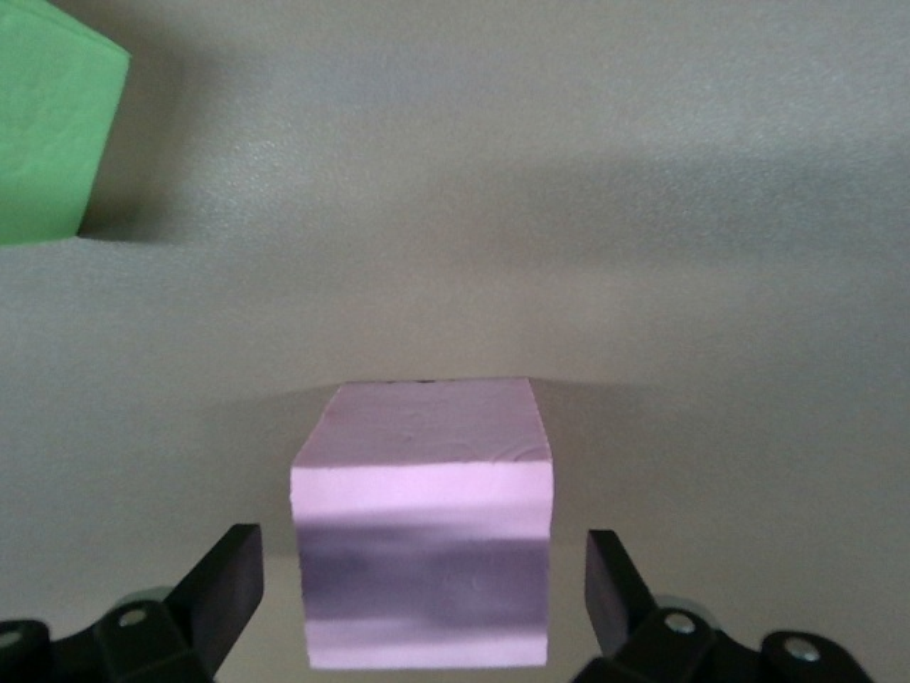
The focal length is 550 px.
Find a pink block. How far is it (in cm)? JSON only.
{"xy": [423, 549], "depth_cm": 12.9}
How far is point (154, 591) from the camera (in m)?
0.200
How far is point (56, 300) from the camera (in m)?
0.177
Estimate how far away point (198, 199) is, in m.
0.168
